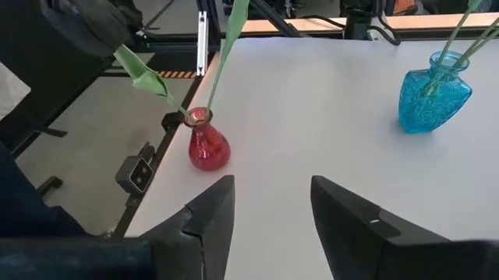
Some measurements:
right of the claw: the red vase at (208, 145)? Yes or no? no
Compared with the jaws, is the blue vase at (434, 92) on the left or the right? right
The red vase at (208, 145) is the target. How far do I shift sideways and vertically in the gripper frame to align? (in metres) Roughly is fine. left: 0.08 metres, then down: 0.09 metres
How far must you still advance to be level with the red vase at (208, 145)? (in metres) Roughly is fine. approximately 0.27 metres
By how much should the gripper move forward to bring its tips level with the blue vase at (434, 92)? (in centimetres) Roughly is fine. approximately 27 centimetres
